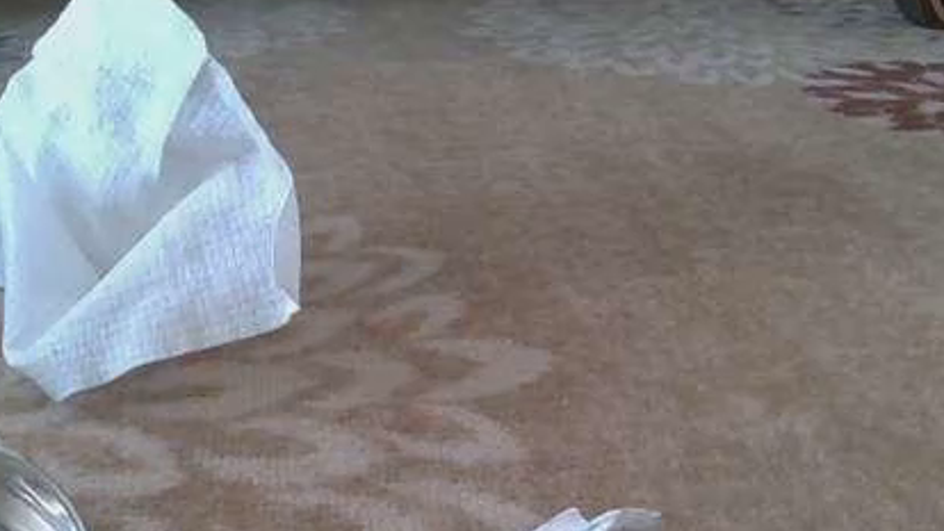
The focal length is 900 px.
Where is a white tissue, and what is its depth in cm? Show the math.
Location: (126, 194)
Edge pixels: (11, 363), (234, 86)
Size in pixels = √((234 - 11)² + (363 - 86)²) = 356 px
Actual size ≈ 12.7 cm
Depth = focal length × actual size / size in pixels = 900 × 12.7 / 356 = 32.1 cm
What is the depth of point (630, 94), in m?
0.643
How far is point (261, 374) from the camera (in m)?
0.334
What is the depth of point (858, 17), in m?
0.868
